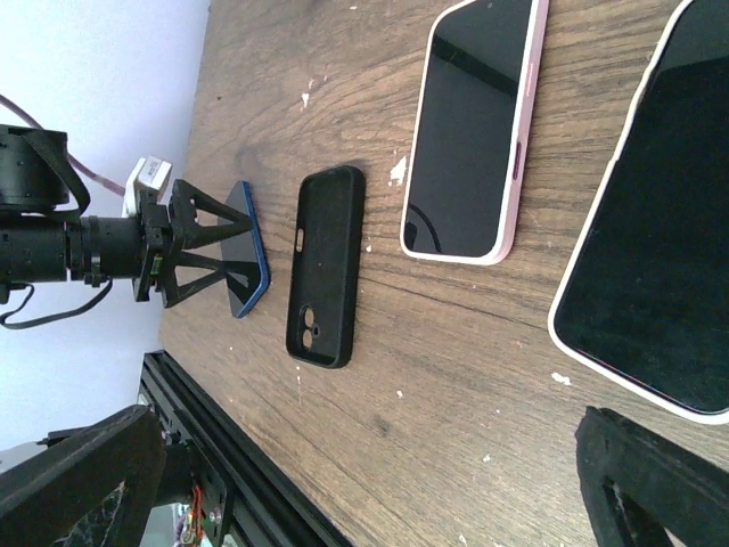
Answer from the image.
- Does the right side of the frame lie nearer to the blue-edged phone than the left side does? Format: JSON
- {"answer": "no"}
- To keep clear of the blue-edged phone, which way should the gripper head, right or left, from the camera's view? Format: JSON
- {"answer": "right"}
